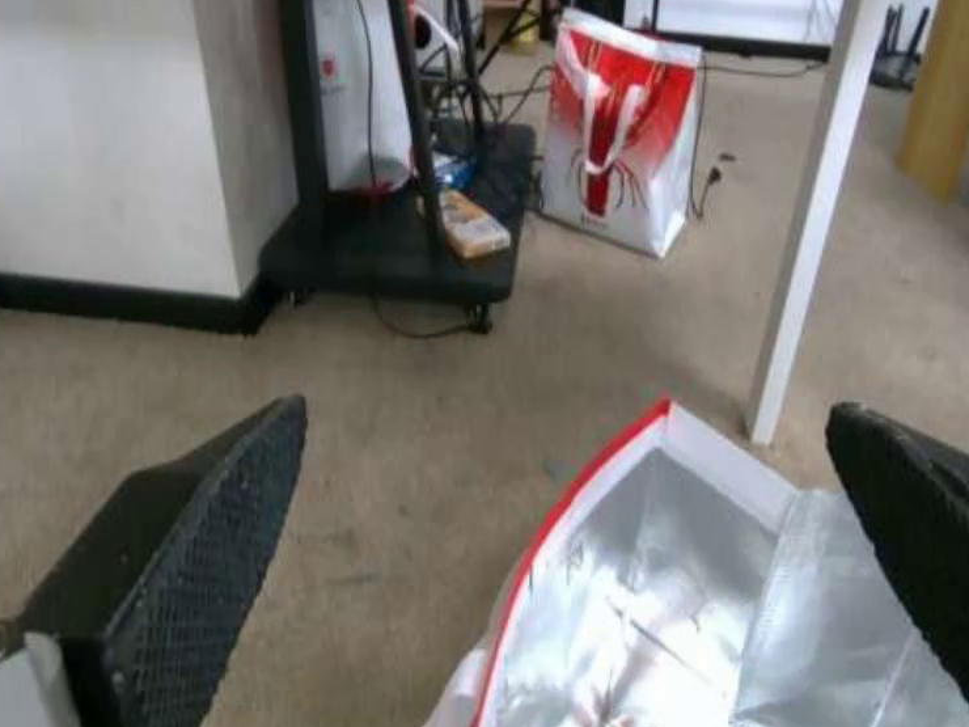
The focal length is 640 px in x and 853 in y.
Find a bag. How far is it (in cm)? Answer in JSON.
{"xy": [623, 115], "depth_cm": 120.8}
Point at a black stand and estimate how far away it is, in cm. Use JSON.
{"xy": [345, 240], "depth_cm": 109.8}
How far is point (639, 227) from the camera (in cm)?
128.7
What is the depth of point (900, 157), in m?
1.76
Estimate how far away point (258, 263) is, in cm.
105.1
